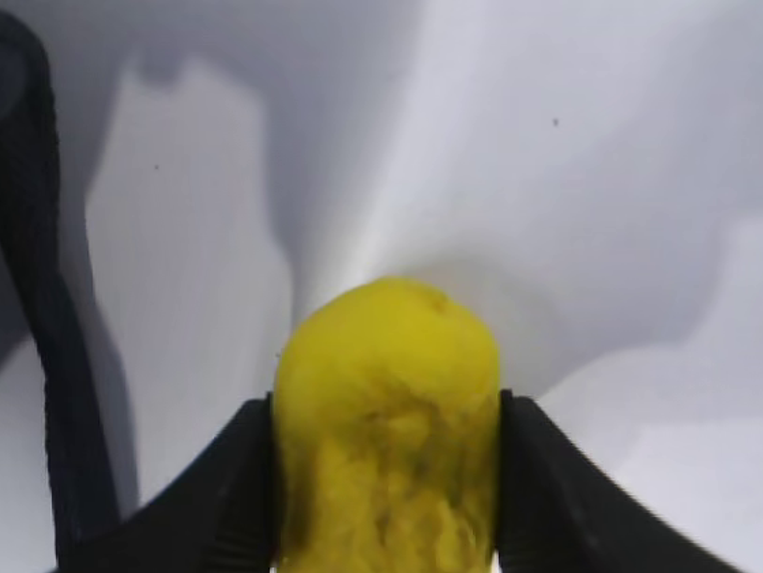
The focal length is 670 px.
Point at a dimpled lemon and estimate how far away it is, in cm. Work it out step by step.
Location: (386, 392)
Opposite edges: (279, 466), (496, 466)
Span in the image = 496 - 279 = 217 px
Real span ~ 3.6 cm
Depth = focal length * real span / span in the image = 670 * 3.6 / 217 = 11.1 cm
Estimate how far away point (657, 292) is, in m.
0.130
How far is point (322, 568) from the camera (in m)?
0.104
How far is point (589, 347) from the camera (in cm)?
13.5
